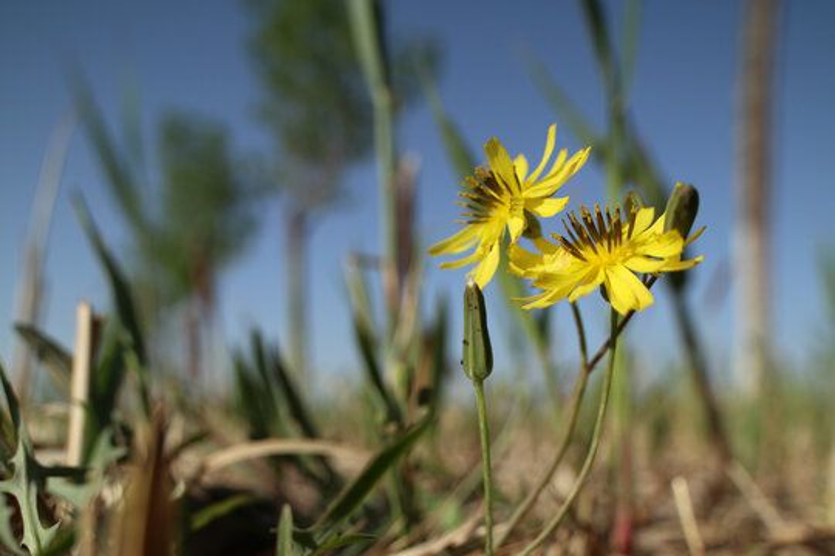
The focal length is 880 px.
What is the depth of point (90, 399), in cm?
15.0
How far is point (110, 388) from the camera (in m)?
0.153
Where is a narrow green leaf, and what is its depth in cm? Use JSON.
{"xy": [118, 297], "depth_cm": 16.3}
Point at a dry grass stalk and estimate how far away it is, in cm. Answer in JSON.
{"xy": [79, 383], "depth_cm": 15.1}
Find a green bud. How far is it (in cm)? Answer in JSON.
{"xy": [477, 335], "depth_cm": 10.1}
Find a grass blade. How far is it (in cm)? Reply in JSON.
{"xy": [365, 484], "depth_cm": 11.6}
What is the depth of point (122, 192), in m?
0.198
